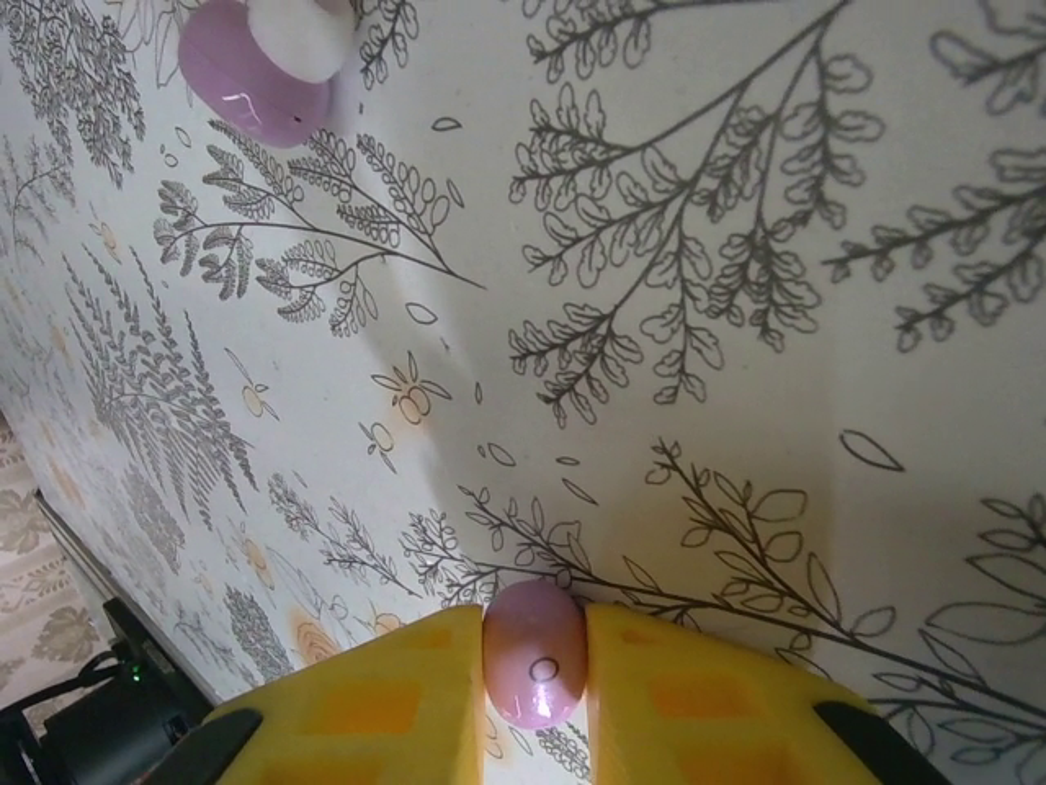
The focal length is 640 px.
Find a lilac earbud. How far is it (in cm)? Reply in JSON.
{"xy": [259, 61], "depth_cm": 7.7}
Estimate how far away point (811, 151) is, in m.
0.051
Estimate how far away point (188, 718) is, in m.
0.395
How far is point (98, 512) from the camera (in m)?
0.374
